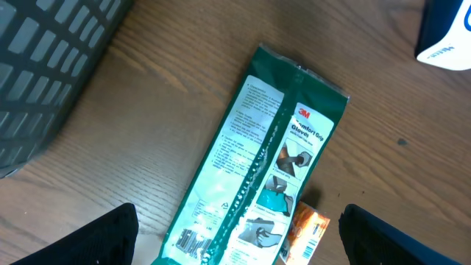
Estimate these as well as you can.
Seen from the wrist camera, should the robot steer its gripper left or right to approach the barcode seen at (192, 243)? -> Left.
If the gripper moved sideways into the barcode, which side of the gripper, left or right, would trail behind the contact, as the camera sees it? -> Right.
